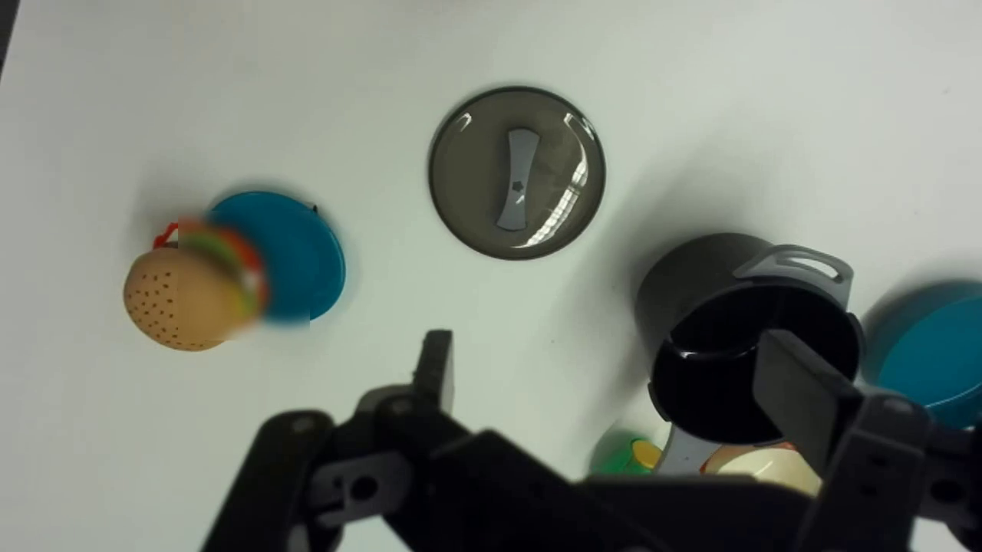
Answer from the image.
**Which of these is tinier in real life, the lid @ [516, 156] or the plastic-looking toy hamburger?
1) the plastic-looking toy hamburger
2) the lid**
1) the plastic-looking toy hamburger

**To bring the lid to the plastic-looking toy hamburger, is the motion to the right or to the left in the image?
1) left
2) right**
1) left

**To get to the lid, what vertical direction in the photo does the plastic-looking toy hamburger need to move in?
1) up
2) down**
1) up

